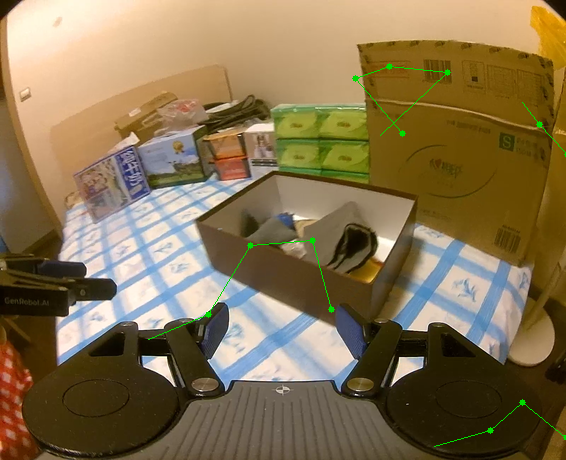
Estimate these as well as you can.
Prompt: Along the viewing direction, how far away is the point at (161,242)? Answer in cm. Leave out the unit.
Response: 66.2

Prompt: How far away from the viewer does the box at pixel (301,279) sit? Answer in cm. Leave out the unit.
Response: 36.6

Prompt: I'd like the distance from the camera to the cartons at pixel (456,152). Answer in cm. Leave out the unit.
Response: 39.0

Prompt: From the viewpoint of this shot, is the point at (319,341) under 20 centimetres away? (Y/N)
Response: N.

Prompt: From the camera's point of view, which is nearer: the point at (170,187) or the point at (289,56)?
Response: point at (170,187)

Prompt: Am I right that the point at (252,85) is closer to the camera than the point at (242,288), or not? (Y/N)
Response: N.

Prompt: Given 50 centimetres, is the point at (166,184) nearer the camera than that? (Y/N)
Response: N.

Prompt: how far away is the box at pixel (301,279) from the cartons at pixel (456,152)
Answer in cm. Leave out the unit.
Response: 36.8

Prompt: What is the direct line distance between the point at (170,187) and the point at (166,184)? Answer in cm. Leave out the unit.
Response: 2.7

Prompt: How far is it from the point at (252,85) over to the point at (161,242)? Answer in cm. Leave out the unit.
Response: 140.8

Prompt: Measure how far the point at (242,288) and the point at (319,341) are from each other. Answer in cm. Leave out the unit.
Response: 18.4

